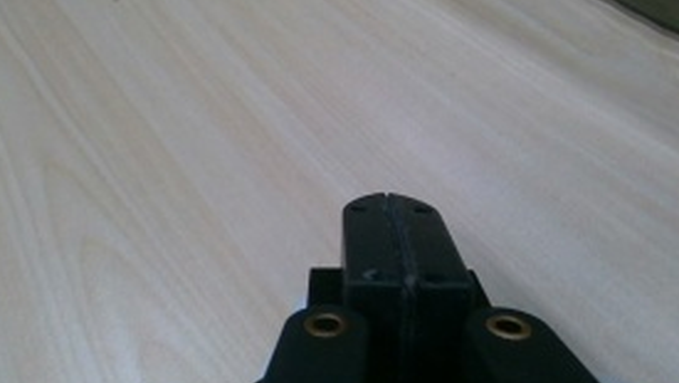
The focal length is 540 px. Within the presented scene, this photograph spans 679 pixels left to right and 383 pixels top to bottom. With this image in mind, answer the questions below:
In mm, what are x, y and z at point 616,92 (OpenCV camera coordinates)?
(83, -30, 163)

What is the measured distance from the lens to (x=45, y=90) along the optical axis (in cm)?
21.1

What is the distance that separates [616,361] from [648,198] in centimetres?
4.6

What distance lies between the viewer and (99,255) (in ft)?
0.546

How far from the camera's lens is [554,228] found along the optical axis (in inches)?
5.71

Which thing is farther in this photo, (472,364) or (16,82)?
(16,82)

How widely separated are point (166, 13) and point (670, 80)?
185 mm

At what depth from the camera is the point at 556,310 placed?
0.134m

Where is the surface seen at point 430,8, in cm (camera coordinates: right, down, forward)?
(3.3, -6.6, 19.5)

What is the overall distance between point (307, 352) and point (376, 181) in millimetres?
101

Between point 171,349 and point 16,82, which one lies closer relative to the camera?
point 171,349

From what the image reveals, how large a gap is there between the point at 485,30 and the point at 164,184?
4.72 inches

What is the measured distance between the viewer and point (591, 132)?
15.8 centimetres

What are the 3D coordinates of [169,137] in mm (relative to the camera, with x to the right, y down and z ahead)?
(-59, -19, 186)

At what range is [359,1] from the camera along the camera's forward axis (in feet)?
0.667

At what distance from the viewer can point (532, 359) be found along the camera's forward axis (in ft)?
0.208

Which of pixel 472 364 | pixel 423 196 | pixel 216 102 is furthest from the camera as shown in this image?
pixel 216 102

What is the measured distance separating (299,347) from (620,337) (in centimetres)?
9.7

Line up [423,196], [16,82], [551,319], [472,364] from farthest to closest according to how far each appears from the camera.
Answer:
[16,82]
[423,196]
[551,319]
[472,364]

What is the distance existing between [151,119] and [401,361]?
0.485 ft

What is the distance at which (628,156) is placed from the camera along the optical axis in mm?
152

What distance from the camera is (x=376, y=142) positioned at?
170 millimetres

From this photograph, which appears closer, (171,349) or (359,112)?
(171,349)
